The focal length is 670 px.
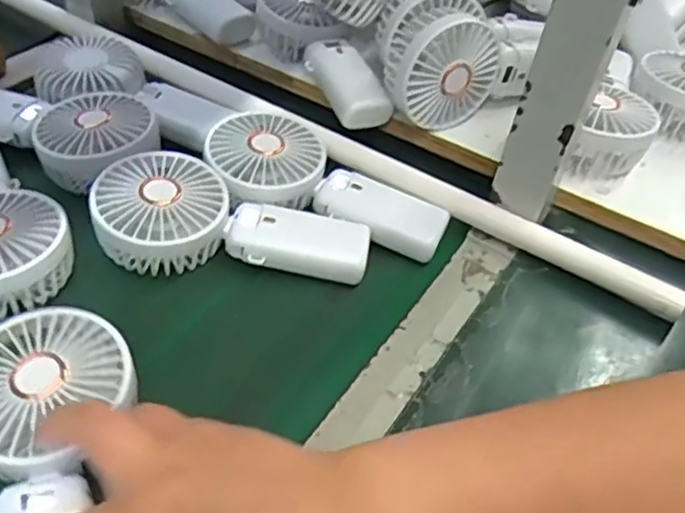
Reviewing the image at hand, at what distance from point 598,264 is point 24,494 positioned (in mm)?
362

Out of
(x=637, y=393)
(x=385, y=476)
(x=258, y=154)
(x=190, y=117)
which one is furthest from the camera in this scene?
(x=190, y=117)

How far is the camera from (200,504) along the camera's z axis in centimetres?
26.5

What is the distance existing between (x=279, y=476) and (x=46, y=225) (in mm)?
232

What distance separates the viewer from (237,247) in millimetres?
437

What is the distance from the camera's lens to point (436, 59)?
48.8cm

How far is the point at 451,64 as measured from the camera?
0.50 meters

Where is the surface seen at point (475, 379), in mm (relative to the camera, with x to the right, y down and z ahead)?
(77, 71, 390)

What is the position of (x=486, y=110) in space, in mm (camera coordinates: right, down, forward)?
(121, -123, 561)

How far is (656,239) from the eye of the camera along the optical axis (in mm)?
482

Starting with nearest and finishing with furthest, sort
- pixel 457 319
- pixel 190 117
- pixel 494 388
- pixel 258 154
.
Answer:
1. pixel 494 388
2. pixel 457 319
3. pixel 258 154
4. pixel 190 117

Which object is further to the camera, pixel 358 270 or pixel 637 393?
pixel 358 270

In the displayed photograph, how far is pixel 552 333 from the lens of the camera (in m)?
0.42

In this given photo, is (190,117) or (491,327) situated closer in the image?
(491,327)

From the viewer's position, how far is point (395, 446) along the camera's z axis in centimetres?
28.7

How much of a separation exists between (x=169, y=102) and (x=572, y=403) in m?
0.38

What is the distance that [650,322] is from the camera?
44.9 cm

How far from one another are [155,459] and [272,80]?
1.280 feet

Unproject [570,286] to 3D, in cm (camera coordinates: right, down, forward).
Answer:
(15.5, 2.1, 45.8)

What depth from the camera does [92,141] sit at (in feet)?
1.53

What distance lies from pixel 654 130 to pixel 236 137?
0.30 metres

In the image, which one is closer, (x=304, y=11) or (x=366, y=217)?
(x=366, y=217)

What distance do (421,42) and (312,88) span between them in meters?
0.12
